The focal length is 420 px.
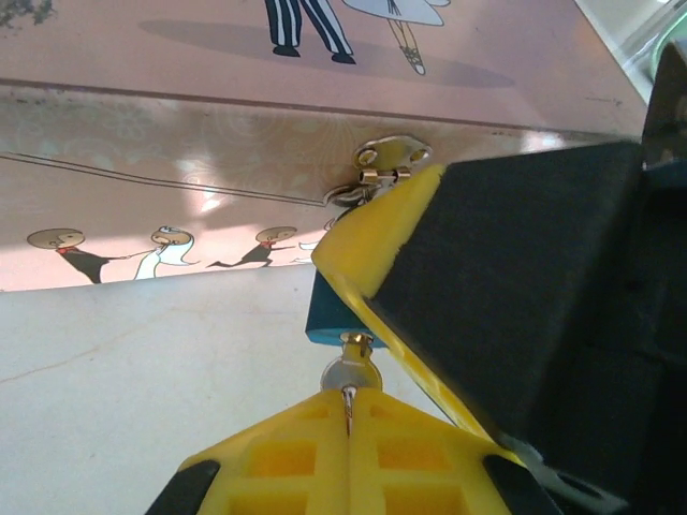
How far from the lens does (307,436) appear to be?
2.80 inches

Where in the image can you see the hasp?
[389, 159]

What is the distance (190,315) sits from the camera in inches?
5.79

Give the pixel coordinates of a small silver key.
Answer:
(350,376)

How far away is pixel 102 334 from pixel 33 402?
0.083 ft

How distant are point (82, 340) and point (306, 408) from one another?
9.0 centimetres

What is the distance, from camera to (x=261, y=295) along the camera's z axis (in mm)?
160

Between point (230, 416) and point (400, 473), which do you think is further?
point (230, 416)

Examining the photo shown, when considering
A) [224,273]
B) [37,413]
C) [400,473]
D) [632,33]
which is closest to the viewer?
[400,473]

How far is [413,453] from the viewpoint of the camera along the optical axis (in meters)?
0.071

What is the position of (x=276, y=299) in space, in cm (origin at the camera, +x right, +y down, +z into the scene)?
(-2.6, 1.6, 16.2)

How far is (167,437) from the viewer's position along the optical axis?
0.421 feet

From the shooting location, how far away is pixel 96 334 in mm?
133

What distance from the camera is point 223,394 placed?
5.50 inches

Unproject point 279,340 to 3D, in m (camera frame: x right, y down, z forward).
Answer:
(-0.024, 0.031, 0.155)

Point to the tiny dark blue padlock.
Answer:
(331, 320)

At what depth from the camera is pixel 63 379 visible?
125mm

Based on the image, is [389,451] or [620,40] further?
[620,40]

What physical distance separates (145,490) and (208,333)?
5.0cm
